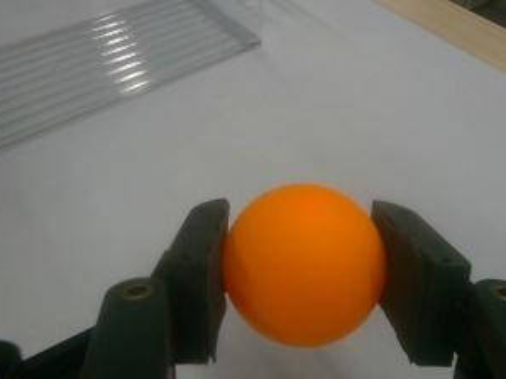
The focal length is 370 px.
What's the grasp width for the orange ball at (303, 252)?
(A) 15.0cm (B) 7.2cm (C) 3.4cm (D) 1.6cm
C
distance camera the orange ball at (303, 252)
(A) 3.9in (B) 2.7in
B
